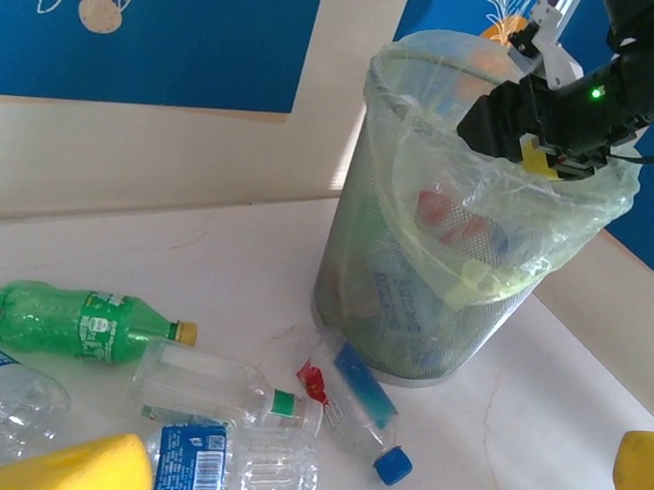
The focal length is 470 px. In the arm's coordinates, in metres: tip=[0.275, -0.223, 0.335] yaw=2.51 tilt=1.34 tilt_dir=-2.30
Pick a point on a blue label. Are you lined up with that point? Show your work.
Blue label: at (190, 470)
Spot straight below the gripper: below the picture
Error right in the picture ~ -0.045 m
Error up in the picture ~ 0.119 m
Picture right, in the arm's axes = (cos(yaw), sin(yaw)) = (cos(2.51), sin(2.51)) = (-0.807, 0.590)
Picture up, in the arm's axes = (-sin(yaw), cos(yaw)) = (-0.590, -0.807)
Move = error right * picture right + error up * picture up = -0.045 * (-0.807, 0.590) + 0.119 * (-0.590, -0.807) = (-0.034, -0.123) m
New position = tip + move = (0.275, -0.223) + (-0.034, -0.123) = (0.241, -0.346) m
Length of the move = sqrt((-0.034)**2 + (-0.123)**2) = 0.128 m
Lined up (within 0.02 m)? 0.128 >= 0.02, so no
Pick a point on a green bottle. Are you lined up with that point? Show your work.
Green bottle: at (76, 320)
Spot straight below the gripper: below the picture
Error right in the picture ~ -0.170 m
Error up in the picture ~ 0.227 m
Picture right, in the arm's axes = (cos(yaw), sin(yaw)) = (cos(2.51), sin(2.51)) = (-0.807, 0.590)
Picture up, in the arm's axes = (-sin(yaw), cos(yaw)) = (-0.590, -0.807)
Move = error right * picture right + error up * picture up = -0.170 * (-0.807, 0.590) + 0.227 * (-0.590, -0.807) = (0.003, -0.283) m
New position = tip + move = (0.275, -0.223) + (0.003, -0.283) = (0.278, -0.506) m
Length of the move = sqrt(0.003**2 + (-0.283)**2) = 0.283 m
Lined up (within 0.02 m)? 0.283 >= 0.02, so no
